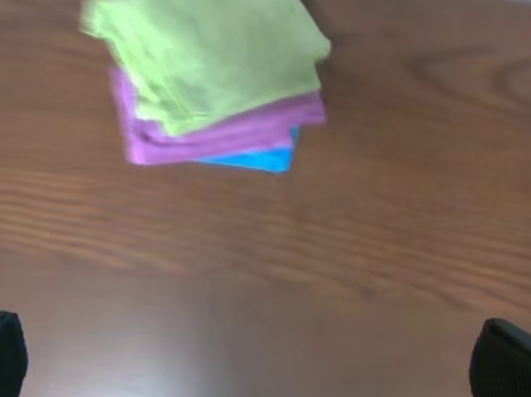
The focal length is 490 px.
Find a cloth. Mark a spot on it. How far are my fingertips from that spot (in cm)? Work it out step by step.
Where the fingertips would meet: pixel (240, 339), depth ≈ 9.5 cm
Cloth: pixel (209, 32), depth ≈ 39.3 cm
Ahead = object depth − fingertip depth = 39.3 − 9.5 = 29.8 cm
Right of the fingertips ≈ -2.8 cm
Down from the fingertips ≈ -14.3 cm
Total distance = √(ahead² + right² + down²) = √(29.8² + (-2.8)² + (-14.3)²) = 33.2 cm
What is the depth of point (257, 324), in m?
0.463
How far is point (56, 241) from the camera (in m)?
0.473
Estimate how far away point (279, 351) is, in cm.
45.8
